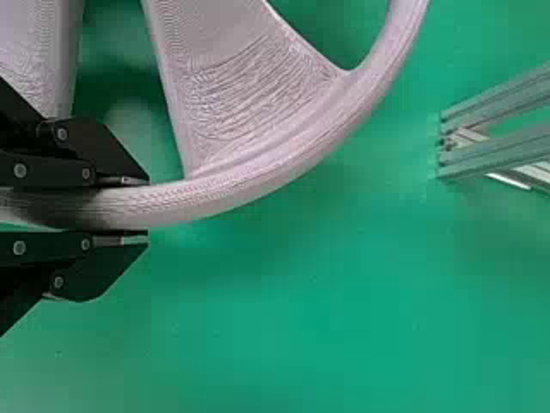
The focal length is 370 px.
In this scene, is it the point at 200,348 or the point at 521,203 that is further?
the point at 521,203

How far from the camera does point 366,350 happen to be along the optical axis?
26.0cm

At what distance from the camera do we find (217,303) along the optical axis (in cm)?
22.9

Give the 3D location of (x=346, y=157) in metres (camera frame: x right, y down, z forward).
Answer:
(0.054, -0.037, 0.278)

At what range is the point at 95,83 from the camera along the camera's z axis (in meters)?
0.235

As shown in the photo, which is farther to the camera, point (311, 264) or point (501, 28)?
point (501, 28)

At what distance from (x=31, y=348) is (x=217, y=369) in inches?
3.83

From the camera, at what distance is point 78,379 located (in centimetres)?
19.9

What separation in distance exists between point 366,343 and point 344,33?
0.799 ft

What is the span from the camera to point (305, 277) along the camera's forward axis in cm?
25.1

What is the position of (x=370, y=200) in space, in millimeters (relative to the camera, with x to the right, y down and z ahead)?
(73, -5, 280)

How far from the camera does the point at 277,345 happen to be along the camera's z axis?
9.34 inches

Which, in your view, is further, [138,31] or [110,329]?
[138,31]

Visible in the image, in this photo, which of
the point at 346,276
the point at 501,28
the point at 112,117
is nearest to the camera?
the point at 112,117

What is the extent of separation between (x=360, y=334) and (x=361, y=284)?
3.5 cm

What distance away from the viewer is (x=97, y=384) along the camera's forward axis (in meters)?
0.202

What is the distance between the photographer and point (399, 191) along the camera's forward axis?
11.45 inches

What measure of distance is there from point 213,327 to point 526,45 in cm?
43.2

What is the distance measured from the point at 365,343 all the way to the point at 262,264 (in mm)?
96

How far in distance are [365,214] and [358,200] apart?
1.2cm

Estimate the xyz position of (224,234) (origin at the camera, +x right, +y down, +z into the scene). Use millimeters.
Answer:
(-32, 18, 237)

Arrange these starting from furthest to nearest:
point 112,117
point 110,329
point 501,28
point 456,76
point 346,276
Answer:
point 501,28
point 456,76
point 346,276
point 112,117
point 110,329

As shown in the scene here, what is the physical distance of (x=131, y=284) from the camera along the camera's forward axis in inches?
8.50
